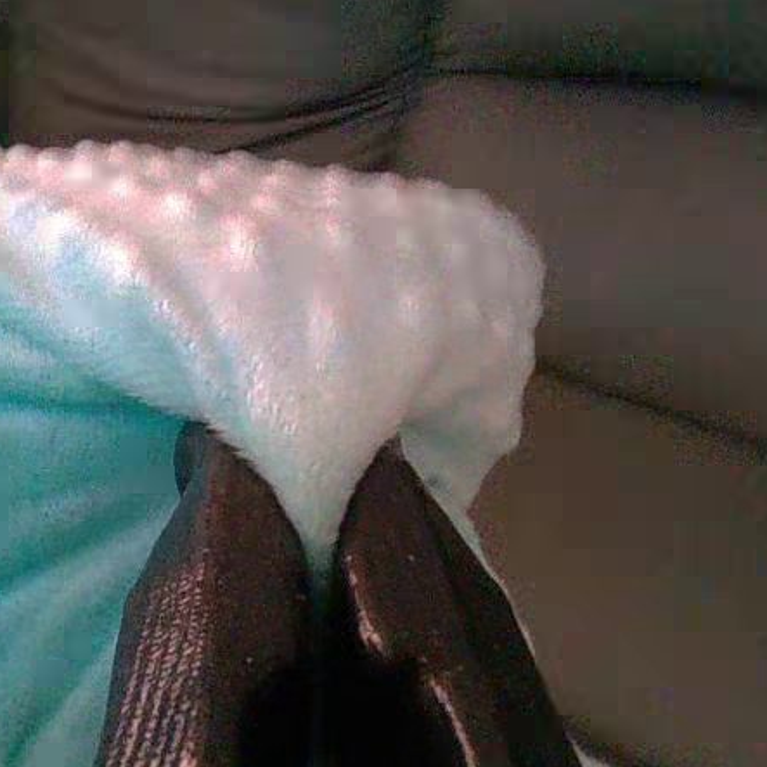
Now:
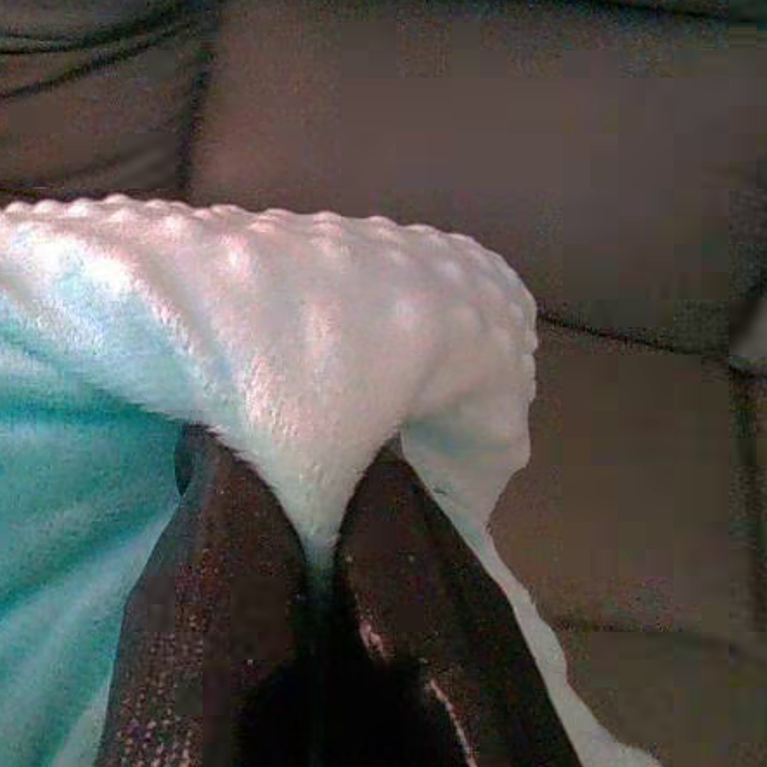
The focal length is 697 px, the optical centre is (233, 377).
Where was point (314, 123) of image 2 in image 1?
[515, 213]
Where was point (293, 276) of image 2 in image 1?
moved
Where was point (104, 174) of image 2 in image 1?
hidden
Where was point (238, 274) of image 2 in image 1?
moved
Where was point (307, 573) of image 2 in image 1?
on the gripper
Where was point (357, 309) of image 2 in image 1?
moved
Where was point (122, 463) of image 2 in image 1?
moved
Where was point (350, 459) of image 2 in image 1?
moved
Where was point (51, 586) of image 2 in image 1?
moved
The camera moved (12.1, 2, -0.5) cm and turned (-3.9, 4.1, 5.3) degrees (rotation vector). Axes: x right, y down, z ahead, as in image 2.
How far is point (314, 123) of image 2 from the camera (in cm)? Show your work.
Match in image 1: (515, 213)
Lens distortion: small
Corrected for the turn = (515, 213) rotated by (3.9, -4.1, -5.3) degrees = (445, 144)
Disparity in x = 445 − 314 = 131 px
Pixels from centre = 445 − 233 = 212 px
Depth = (focal length × move right − pixels from centre × move ahead) / disparity = (697 × 12.1 − 212 × (-0.5)) / 131 = (8433.7 − (-106)) / 131 = 8539.7 / 131 = 65.2 cm
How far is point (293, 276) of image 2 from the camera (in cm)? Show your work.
Match in image 1: it moved, so can't triangulate
Estimated depth ≈ 9.9 cm
